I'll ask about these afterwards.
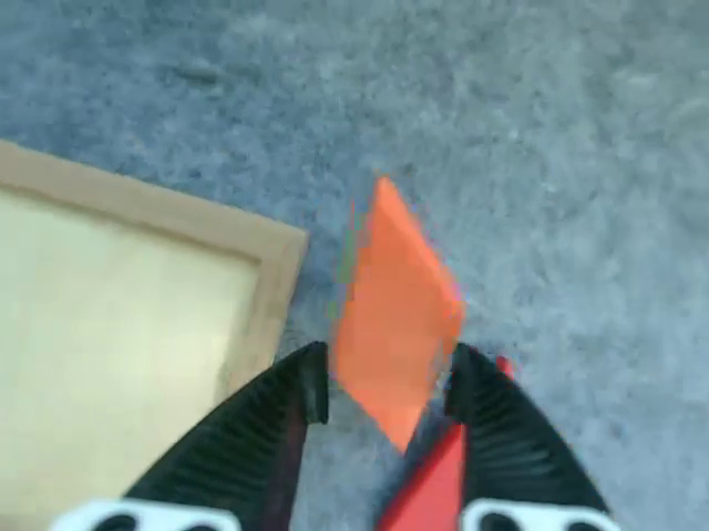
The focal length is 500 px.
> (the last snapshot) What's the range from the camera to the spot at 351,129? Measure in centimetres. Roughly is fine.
14
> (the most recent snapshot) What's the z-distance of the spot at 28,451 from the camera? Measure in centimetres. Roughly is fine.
15
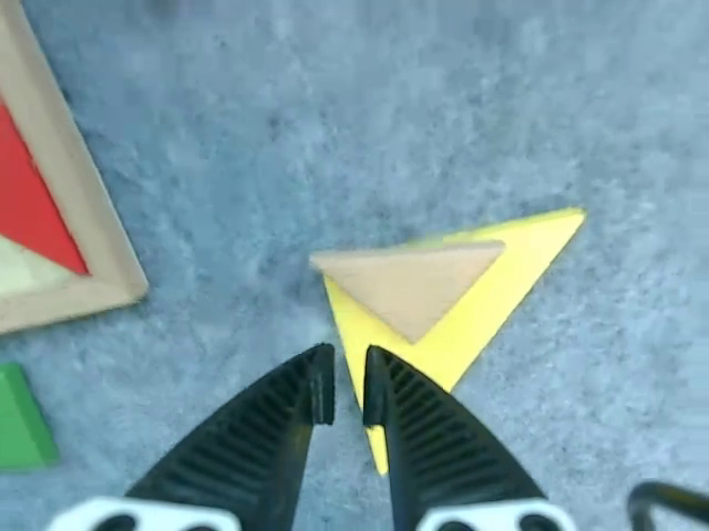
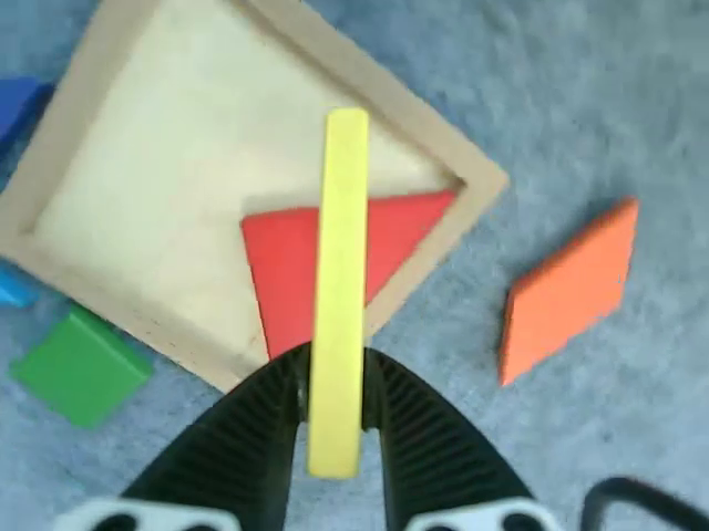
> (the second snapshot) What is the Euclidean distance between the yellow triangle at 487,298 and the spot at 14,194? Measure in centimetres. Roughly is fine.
13
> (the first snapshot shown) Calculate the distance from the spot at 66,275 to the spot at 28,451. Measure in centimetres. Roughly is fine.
6
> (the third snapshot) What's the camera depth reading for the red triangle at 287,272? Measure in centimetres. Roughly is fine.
16
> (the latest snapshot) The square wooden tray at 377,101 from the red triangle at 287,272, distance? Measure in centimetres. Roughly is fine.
6
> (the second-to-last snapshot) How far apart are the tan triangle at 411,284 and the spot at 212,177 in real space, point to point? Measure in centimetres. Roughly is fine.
6
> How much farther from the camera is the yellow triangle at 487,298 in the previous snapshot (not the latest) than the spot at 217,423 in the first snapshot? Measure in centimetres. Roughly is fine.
4
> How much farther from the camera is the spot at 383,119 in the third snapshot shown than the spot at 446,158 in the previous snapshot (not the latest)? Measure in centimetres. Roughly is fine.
2
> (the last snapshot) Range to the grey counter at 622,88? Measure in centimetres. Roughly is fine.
15
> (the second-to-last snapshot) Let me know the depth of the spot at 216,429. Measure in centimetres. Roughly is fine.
9
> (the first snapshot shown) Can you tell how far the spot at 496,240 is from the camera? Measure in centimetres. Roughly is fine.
14
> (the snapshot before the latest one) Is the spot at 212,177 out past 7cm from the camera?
Yes.
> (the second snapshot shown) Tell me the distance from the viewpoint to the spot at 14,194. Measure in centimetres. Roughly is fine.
13
